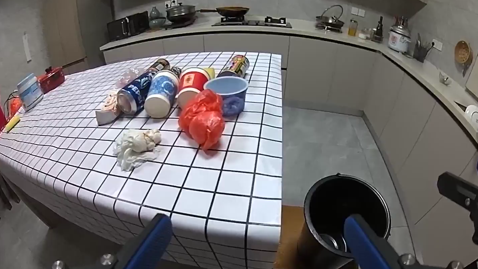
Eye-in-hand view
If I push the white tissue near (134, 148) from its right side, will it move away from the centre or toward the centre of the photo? away from the centre
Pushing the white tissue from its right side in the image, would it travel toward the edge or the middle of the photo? the edge
